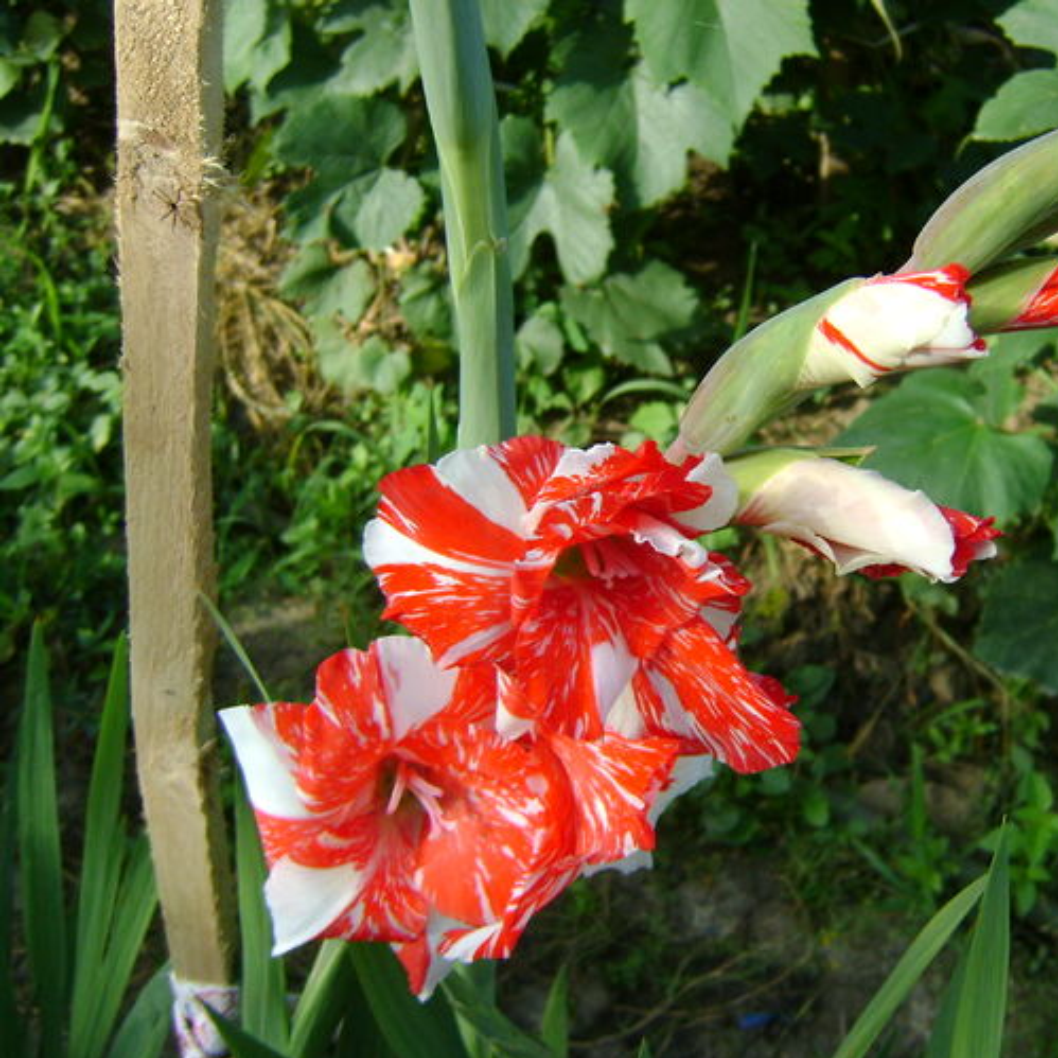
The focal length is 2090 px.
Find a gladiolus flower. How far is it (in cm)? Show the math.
Location: (582, 590)
Endpoints: (386, 480), (798, 726)
Span in pixels = √((798 − 386)² + (726 − 480)²) = 480 px
Actual span ≈ 11.9 cm
Distance from the camera = focal length × actual span ÷ span in pixels = 2090 × 11.9 ÷ 480 = 51.8 cm
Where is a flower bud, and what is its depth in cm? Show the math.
Location: (830, 350)
Endpoints: (681, 418), (963, 291)
Span in pixels = √((963 − 681)² + (418 − 291)²) = 309 px
Actual span ≈ 7.8 cm
Distance from the camera = focal length × actual span ÷ span in pixels = 2090 × 7.8 ÷ 309 = 52.8 cm
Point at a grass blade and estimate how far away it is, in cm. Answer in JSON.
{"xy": [41, 868], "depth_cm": 75.1}
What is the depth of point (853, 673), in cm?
129.8
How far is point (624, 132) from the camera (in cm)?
115.0
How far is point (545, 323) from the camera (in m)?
1.310
